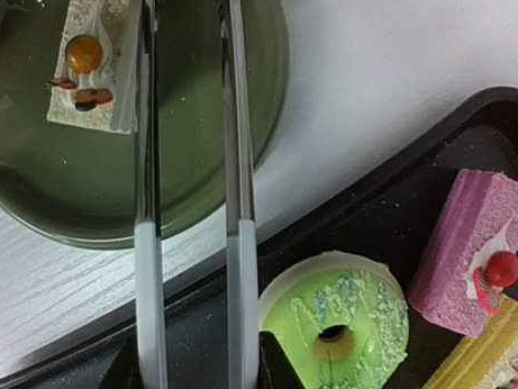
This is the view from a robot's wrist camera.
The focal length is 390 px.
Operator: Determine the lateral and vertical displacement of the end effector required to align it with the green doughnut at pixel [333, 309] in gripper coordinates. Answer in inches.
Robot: right 1.9 in; down 0.8 in
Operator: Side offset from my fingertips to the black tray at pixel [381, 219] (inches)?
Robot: right 3.2 in
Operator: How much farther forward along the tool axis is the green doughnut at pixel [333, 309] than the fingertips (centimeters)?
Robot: 3.0 cm
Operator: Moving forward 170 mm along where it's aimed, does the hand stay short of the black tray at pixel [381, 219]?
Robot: no
